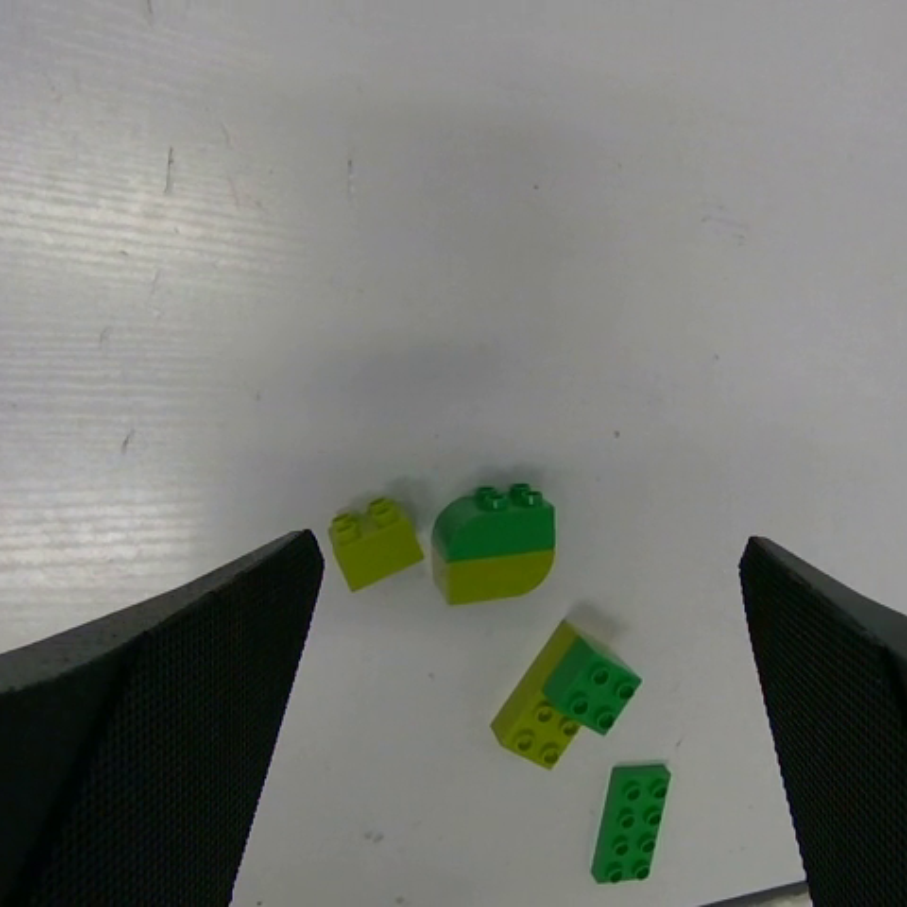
Question: If the arm is centered on the yellow-green lego at (376,547) and needs to be centered on the long dark green lego at (632,813), does it move right or left in the camera view?
Answer: Right

Question: To make the long dark green lego at (632,813) bump the yellow-green lego at (376,547) by a sideways shove, should the shove go rightward or leftward, as the camera sees it?
Answer: Leftward

